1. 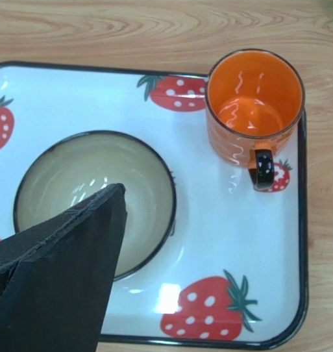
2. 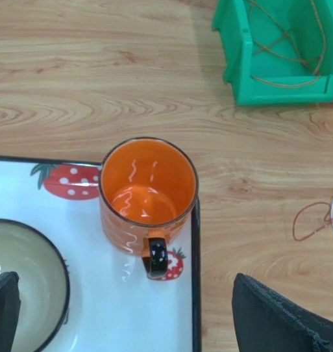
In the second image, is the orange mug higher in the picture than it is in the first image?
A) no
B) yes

A

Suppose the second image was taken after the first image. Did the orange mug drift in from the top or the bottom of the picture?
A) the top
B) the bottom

A

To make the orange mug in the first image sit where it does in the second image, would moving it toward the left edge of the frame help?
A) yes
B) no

A

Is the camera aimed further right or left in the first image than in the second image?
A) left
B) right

A

